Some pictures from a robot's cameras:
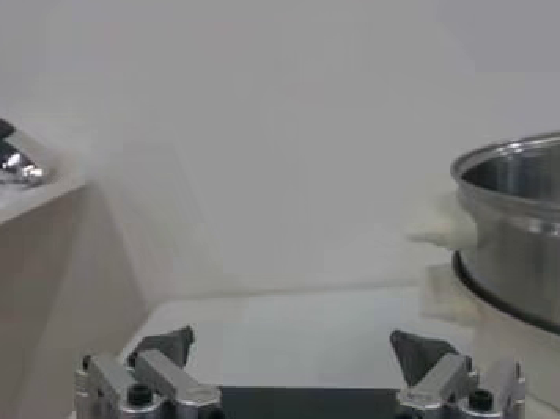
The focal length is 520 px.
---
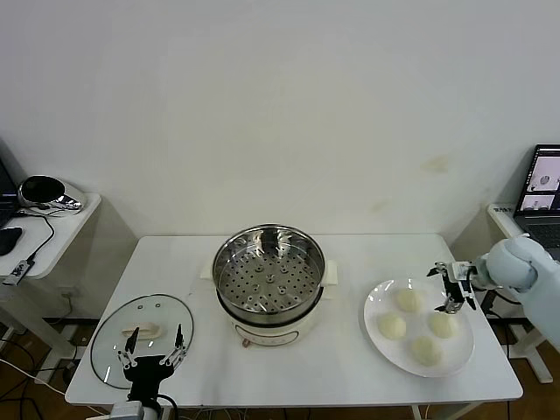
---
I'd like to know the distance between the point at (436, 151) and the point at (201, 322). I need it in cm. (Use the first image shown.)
38.4
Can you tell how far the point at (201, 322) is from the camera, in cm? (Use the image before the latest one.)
69.7
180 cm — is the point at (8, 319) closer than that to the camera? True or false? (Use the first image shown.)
true
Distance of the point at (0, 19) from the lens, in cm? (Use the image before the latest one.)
73.1
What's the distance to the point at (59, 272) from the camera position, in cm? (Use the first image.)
80.9
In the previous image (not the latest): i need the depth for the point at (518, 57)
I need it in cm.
63.1
